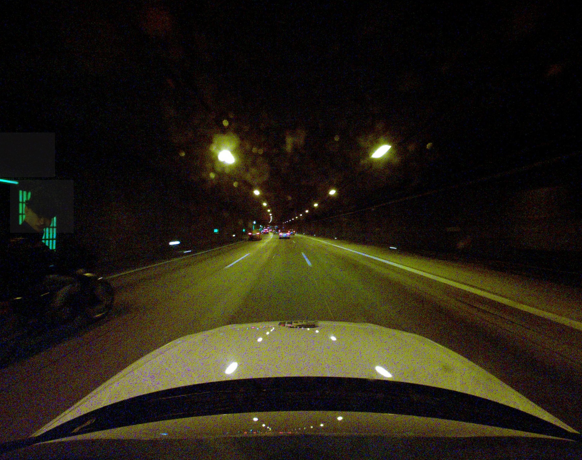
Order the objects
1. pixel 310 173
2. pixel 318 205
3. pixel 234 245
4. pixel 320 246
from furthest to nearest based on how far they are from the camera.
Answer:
pixel 318 205, pixel 234 245, pixel 320 246, pixel 310 173

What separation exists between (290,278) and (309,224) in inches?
2590

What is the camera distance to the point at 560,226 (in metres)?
7.29

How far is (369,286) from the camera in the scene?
6207 millimetres

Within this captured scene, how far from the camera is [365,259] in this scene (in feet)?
38.8

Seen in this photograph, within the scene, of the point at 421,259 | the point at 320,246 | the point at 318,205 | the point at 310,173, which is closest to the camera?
the point at 421,259

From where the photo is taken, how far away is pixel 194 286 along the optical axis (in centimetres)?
664

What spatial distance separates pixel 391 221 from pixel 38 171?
19.9 m

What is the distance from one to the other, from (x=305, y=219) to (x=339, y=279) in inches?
2863

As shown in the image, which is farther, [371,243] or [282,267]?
[371,243]

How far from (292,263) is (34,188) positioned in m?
8.92

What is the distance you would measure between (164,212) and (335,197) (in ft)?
56.4

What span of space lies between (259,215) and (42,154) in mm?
56127

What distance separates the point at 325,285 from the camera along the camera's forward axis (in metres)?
6.46

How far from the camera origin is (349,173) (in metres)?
14.9

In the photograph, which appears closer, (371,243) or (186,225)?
(186,225)

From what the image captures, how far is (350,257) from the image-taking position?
12607 millimetres

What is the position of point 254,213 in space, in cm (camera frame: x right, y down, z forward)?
(-847, -377, 5667)

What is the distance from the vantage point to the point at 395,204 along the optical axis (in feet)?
62.3

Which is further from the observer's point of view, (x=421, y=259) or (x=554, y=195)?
(x=421, y=259)

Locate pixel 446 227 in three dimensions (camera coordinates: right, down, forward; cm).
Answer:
(824, -16, 1281)

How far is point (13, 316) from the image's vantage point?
2.95 m

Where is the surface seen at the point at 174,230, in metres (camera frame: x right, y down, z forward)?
(-7.99, 0.06, 16.81)
